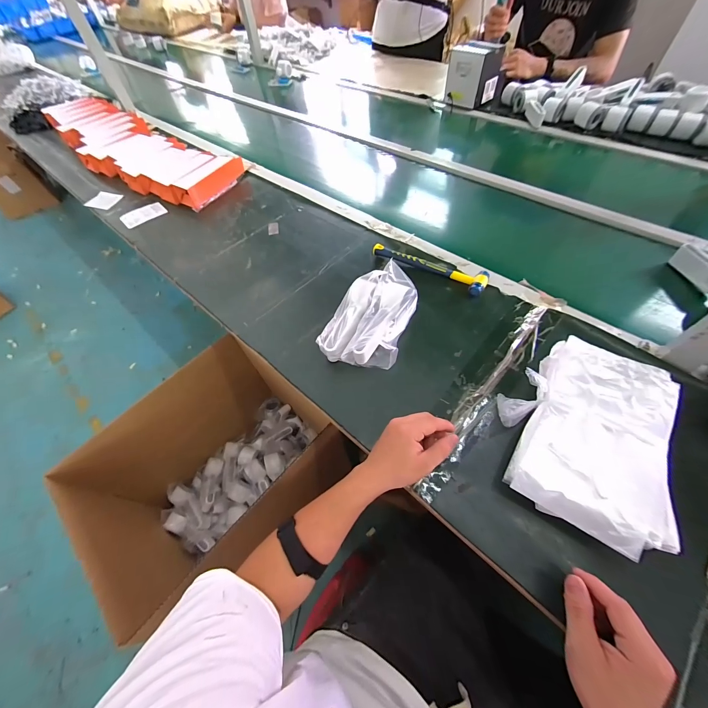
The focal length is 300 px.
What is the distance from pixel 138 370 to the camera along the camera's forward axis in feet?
5.162

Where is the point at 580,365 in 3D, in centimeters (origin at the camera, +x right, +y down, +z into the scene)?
(31.7, 1.6, 42.2)

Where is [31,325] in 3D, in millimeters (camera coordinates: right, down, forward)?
(-1755, -154, 1641)

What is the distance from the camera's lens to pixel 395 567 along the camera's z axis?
516mm

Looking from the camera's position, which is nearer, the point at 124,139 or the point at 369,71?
the point at 124,139

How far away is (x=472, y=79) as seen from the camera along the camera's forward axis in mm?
983

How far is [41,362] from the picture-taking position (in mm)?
1516

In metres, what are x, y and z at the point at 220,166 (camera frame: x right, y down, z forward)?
(-0.374, -0.526, 0.846)

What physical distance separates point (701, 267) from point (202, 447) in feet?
4.173

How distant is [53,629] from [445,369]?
1.431m

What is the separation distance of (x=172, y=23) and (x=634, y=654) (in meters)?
3.116

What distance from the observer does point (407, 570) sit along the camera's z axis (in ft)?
1.644

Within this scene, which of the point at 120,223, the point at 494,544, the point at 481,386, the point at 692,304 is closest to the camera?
the point at 494,544

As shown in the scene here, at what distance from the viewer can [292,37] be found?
1.489m

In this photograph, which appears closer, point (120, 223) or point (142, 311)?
point (120, 223)

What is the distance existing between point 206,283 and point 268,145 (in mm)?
1607

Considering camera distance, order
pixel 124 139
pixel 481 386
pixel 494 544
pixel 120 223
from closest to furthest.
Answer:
pixel 494 544
pixel 481 386
pixel 120 223
pixel 124 139

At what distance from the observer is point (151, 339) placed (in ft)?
5.258

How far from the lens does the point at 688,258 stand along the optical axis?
1.883 feet

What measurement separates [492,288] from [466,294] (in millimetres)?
52

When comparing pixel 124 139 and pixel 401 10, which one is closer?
pixel 124 139

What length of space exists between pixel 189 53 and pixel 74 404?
88.45 inches

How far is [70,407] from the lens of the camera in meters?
1.359
